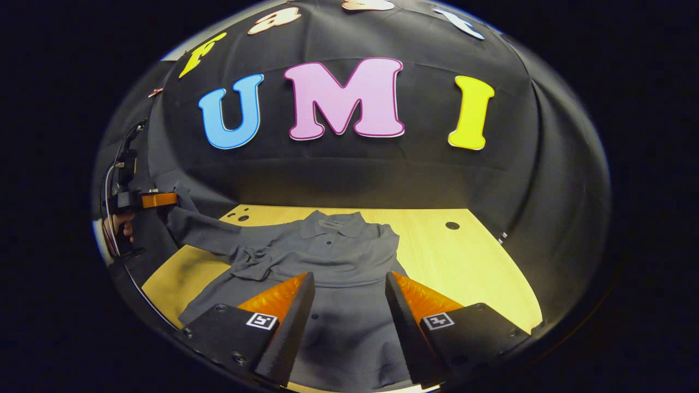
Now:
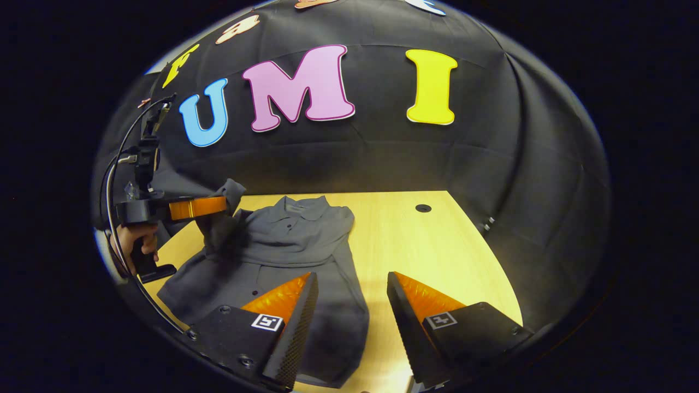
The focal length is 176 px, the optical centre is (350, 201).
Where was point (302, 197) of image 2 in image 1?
[335, 212]
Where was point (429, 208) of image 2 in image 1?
[457, 226]
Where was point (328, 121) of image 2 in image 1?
[376, 138]
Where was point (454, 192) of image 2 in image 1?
[475, 211]
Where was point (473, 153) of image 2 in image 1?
[495, 175]
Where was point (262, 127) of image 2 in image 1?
[302, 135]
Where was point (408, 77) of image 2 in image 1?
[453, 102]
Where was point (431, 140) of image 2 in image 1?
[463, 163]
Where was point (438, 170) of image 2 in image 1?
[464, 190]
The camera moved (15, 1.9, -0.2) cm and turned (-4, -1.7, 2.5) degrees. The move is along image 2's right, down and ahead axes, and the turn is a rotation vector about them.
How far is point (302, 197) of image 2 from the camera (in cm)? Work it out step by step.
Match in image 1: (335, 212)
Lens distortion: small
Corrected for the turn = (335, 212) rotated by (4, 1.7, -2.5) degrees = (340, 200)
Parallax in x = 340 - 302 = 38 px
Pixels from centre = 340 - 350 = -10 px
Depth = (focal length × move right - pixels from centre × move ahead) / parallax = (176 × 15 - (-10) × (-0.2)) / 38 = (2640 - 2) / 38 = 2638 / 38 = 69.4 cm
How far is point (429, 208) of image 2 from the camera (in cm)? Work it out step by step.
Match in image 1: (457, 226)
Lens distortion: too large to triangulate
Depth by eye ≈ 54.5 cm
